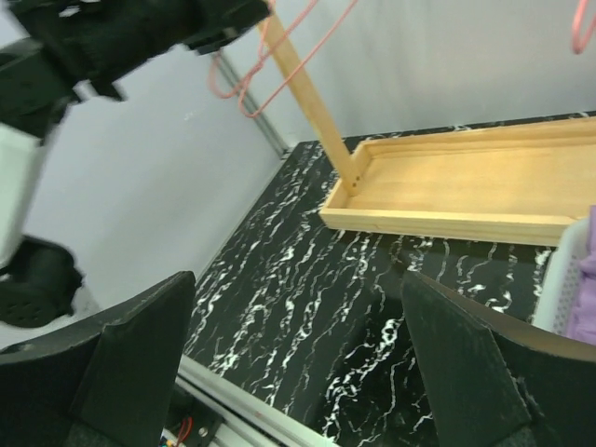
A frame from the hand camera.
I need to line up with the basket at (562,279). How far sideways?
11.6 inches to the right.
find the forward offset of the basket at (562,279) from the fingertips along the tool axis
Around 5.2 inches.
